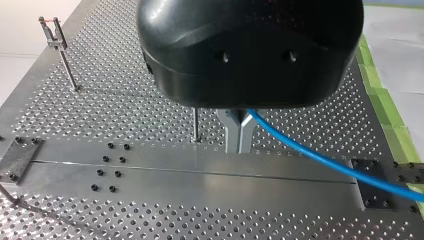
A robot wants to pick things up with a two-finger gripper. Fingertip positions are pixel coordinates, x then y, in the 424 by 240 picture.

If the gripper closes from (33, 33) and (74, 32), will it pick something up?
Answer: Yes

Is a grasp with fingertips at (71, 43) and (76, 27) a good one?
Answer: No

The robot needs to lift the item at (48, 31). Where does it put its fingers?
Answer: [[39, 36], [67, 29]]

